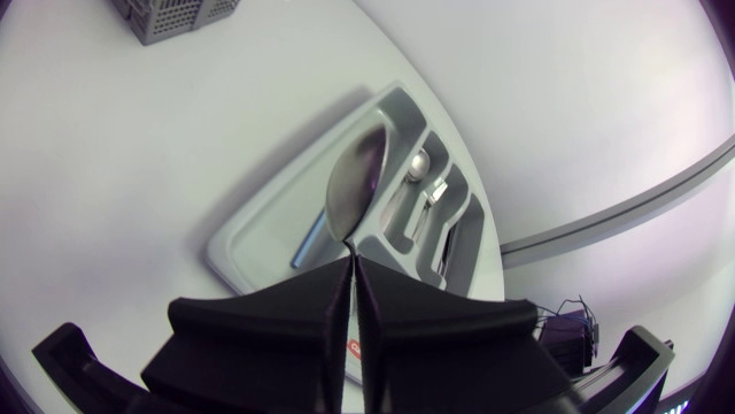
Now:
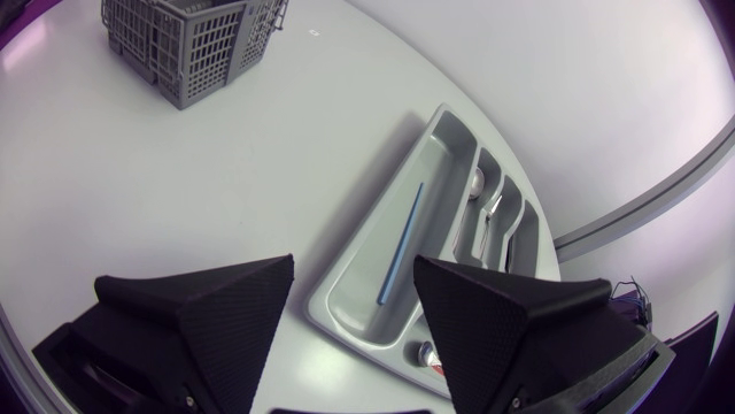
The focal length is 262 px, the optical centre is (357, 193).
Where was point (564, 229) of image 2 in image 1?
[513, 235]
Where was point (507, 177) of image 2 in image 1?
[454, 165]
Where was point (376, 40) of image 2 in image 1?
[346, 17]
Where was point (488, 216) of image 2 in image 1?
[429, 202]
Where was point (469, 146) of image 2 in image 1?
[417, 127]
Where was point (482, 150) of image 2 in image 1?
[431, 132]
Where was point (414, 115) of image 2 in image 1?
[365, 89]
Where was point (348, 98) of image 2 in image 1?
[301, 61]
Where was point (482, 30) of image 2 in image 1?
[458, 26]
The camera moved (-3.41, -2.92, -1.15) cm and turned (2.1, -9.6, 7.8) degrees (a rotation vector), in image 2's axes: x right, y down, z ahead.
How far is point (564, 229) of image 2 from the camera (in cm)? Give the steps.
Match in image 1: (513, 235)
Lens distortion: too large to triangulate
Depth ≈ 74.3 cm
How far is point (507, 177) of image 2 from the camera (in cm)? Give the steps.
Match in image 1: (454, 165)
Lens distortion: too large to triangulate
Depth ≈ 39.3 cm
